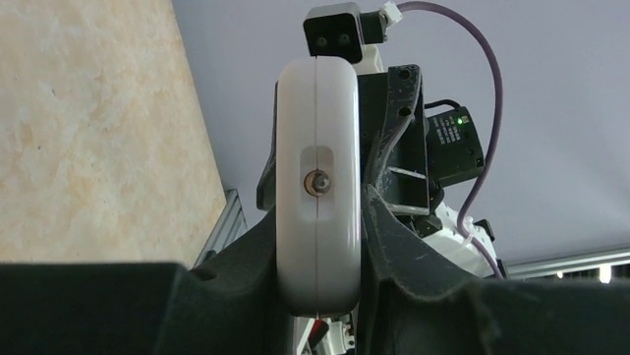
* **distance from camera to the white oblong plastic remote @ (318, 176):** 9 cm
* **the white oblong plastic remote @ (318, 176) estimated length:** 5 cm
